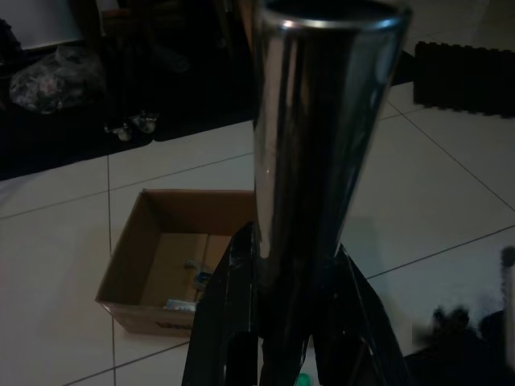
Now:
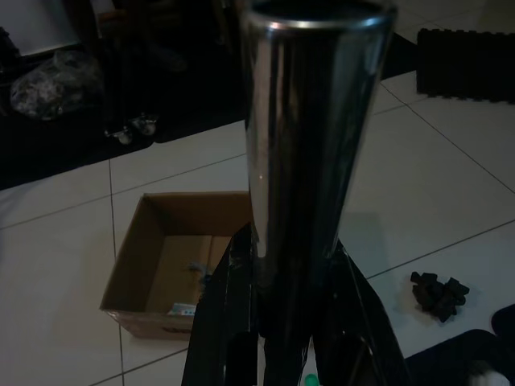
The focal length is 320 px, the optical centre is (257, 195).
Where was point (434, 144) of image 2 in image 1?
[429, 153]
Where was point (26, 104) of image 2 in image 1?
[25, 97]
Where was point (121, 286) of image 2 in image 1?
[117, 280]
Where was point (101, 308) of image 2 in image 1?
[97, 300]
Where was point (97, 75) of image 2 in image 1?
[99, 71]
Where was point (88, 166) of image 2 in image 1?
[86, 162]
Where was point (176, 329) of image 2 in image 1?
[171, 324]
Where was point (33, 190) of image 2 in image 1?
[29, 183]
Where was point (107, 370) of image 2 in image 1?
[98, 364]
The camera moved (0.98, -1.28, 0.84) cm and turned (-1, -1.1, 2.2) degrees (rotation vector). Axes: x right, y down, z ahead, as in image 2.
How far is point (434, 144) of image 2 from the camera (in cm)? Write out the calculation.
In image 1: (429, 153)
Lens distortion: small
With the camera's turn undone = (429, 153) rotated by (1, 1.1, -2.2) degrees = (436, 140)
Shift in y = 140 - 144 = -4 px, too small to triangulate
Depth ≈ 91.2 cm
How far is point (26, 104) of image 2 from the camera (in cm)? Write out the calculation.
In image 1: (25, 97)
Lens distortion: small
With the camera's turn undone = (25, 97) rotated by (1, 1.1, -2.2) degrees = (29, 101)
Shift in x = 29 - 26 = 3 px, too small to triangulate
Depth ≈ 112.2 cm
